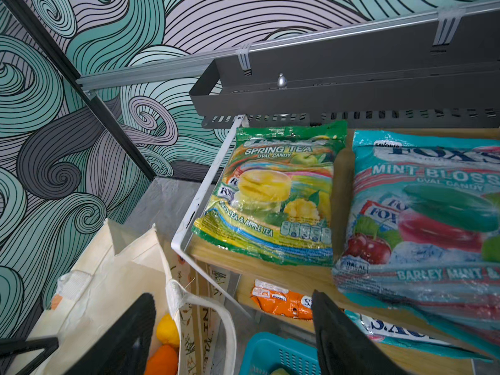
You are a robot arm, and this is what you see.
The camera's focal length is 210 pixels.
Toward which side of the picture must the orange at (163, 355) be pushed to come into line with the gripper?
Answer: right
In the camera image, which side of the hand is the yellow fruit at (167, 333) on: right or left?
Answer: left
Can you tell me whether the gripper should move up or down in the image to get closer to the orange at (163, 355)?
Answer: down
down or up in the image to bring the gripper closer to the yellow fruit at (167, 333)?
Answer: down
